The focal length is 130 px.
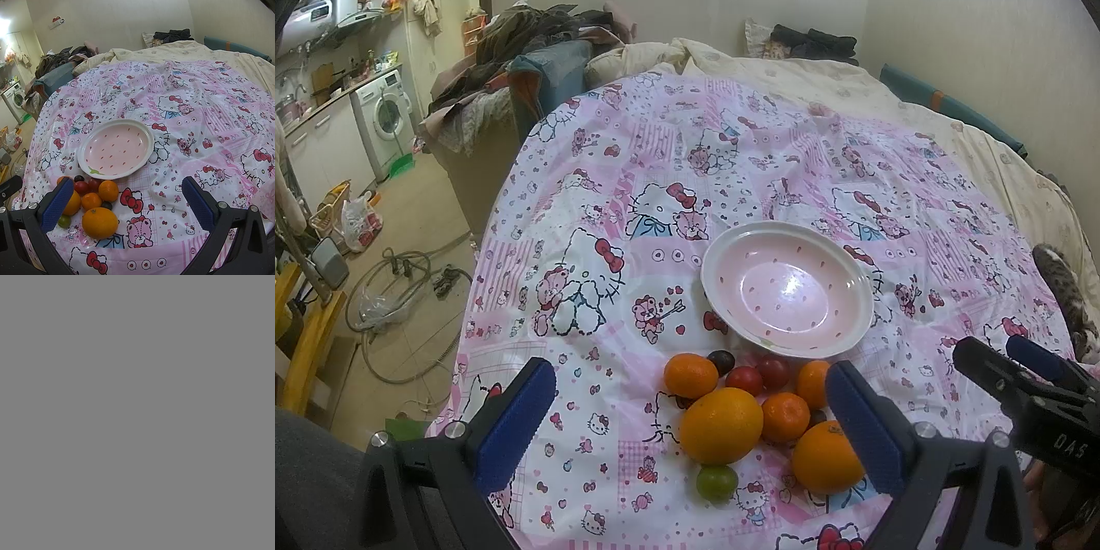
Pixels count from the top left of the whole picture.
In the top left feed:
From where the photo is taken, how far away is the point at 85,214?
0.588 ft

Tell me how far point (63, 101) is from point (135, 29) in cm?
136.6

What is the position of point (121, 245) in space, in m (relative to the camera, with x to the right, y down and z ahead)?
(-0.022, 0.175, 0.159)

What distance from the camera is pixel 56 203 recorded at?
0.07 m

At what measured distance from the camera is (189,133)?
1.044ft

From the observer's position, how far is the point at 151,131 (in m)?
0.35

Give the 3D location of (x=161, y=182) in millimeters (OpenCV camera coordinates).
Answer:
(48, 87, 242)

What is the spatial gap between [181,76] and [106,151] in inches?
19.25

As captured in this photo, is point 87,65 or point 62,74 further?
point 87,65

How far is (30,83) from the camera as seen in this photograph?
80.3 cm

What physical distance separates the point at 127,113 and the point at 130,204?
30.1 centimetres

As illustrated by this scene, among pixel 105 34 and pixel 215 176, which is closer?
pixel 215 176

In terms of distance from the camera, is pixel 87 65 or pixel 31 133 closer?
pixel 87 65

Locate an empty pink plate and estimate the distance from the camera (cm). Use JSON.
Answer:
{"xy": [146, 131], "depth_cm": 34.6}

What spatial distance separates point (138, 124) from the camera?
367 mm

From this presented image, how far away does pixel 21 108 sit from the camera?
1.87 m

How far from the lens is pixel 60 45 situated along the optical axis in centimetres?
111.0

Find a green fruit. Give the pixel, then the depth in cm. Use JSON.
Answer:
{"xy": [63, 221], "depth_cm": 18.8}

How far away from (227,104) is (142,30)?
149.4cm

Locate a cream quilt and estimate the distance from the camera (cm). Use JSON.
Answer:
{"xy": [196, 50], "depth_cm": 89.7}
